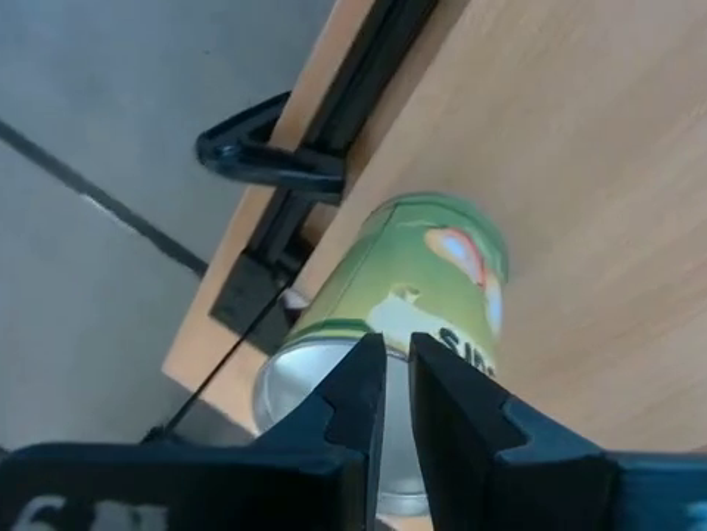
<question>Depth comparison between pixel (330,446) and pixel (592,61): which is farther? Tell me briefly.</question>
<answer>Pixel (592,61) is deeper.</answer>
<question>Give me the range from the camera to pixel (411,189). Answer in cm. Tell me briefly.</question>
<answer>Roughly 20cm.</answer>
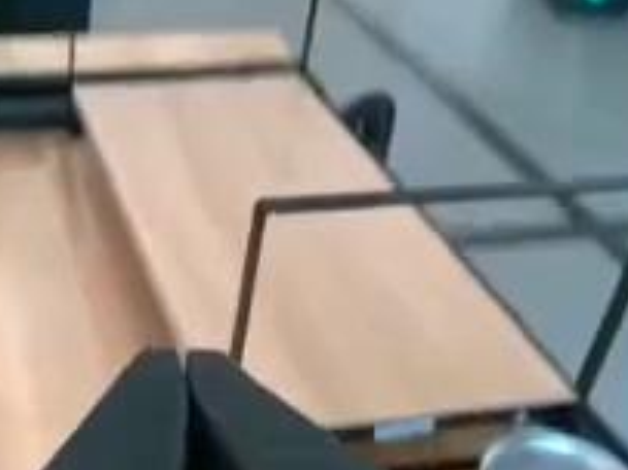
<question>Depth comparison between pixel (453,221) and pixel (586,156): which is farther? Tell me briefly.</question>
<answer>Pixel (586,156) is deeper.</answer>
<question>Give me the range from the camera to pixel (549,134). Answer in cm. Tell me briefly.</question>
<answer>Roughly 306cm.</answer>
